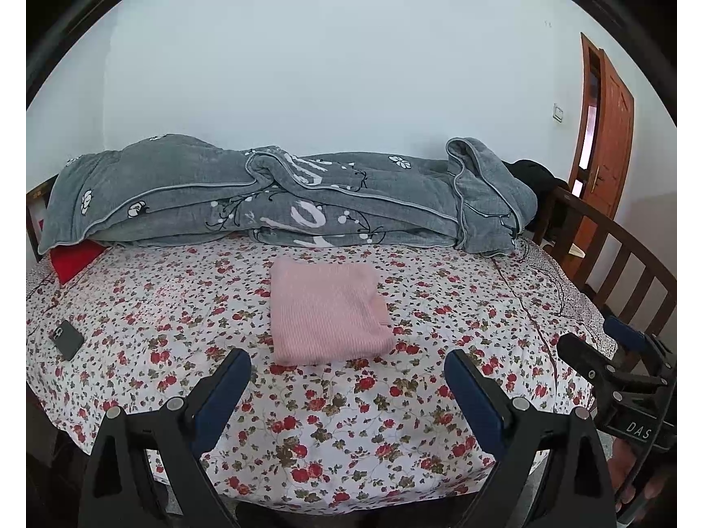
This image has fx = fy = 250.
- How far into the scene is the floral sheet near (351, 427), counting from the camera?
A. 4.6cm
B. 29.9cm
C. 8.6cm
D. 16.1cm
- B
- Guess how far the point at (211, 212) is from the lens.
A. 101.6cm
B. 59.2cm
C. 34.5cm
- B
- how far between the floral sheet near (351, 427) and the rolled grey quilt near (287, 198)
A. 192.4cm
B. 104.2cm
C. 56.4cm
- C
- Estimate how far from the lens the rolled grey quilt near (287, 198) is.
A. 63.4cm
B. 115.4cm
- A
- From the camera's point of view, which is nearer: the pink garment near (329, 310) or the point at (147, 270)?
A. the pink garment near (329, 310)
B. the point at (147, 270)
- A
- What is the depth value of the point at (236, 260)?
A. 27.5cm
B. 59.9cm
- B
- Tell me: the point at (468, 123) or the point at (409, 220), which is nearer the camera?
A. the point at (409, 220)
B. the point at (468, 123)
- A
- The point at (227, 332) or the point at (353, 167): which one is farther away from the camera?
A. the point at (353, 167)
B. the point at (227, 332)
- A
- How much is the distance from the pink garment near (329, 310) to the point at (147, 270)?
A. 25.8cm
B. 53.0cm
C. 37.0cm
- B
